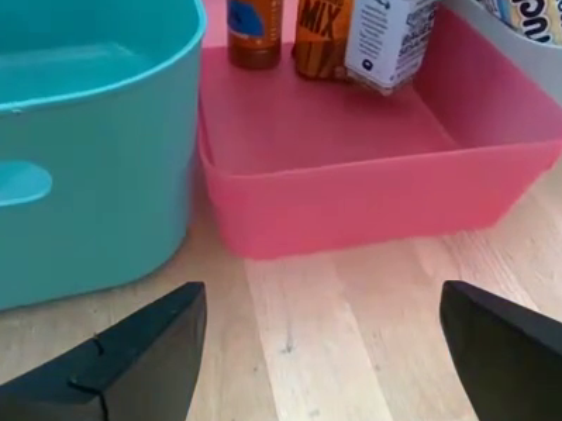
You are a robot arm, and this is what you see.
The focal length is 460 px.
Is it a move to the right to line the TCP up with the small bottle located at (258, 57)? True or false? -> False
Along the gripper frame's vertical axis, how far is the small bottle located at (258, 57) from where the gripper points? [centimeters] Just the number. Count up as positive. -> +5.0
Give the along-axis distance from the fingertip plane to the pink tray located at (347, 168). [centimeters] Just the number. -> 9.3
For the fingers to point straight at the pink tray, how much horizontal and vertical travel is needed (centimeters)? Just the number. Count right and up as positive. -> (+1.8, +0.8)
